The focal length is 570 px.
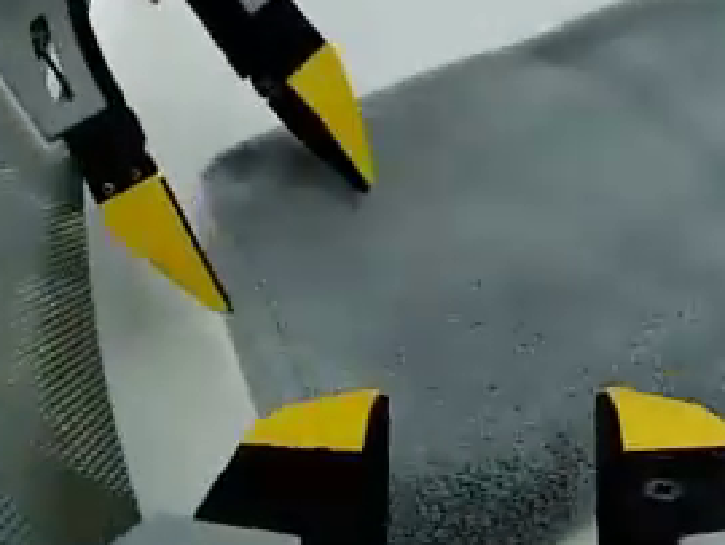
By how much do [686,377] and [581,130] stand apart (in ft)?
0.379

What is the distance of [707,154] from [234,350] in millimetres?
200

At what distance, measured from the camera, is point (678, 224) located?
0.608ft

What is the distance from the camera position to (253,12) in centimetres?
16.4

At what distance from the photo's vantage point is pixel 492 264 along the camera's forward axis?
0.191 m

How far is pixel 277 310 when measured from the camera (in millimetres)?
200

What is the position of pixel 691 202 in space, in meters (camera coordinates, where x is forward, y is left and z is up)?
(0.189, -0.124, 0.023)

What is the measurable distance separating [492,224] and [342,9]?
0.183 m

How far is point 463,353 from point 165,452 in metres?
0.107

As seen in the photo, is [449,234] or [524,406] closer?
[524,406]

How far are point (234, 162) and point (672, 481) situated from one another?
20.7 cm

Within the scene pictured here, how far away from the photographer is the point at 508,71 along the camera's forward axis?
0.248 metres

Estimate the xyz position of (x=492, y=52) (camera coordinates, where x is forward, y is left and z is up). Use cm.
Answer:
(25.8, -6.2, 10.7)

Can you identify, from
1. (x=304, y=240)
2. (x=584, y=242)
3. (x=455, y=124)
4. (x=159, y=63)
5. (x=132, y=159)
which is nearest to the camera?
(x=132, y=159)

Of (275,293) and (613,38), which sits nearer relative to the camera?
(275,293)

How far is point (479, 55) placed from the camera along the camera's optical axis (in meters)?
0.259

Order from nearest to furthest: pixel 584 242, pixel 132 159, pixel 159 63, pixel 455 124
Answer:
pixel 132 159 → pixel 584 242 → pixel 455 124 → pixel 159 63

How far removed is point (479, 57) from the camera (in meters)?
0.257

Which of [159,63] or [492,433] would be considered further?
[159,63]

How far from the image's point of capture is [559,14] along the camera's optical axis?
0.273m

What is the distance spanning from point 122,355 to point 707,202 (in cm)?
23.2

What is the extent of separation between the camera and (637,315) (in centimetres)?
17.0

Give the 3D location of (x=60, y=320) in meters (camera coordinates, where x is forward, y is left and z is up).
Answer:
(0.213, 0.126, -0.026)
